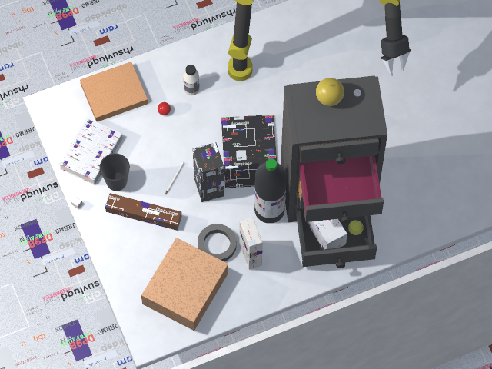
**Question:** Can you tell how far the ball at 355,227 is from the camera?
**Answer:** 17.9 feet

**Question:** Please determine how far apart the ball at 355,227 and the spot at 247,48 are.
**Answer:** 2.0 feet

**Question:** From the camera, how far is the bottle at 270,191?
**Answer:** 17.4 feet

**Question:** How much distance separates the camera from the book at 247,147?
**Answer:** 18.4 feet

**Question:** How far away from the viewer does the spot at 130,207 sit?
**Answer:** 18.0 feet

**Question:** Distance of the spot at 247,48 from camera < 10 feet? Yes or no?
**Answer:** no

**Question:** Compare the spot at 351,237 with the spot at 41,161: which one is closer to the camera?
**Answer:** the spot at 351,237

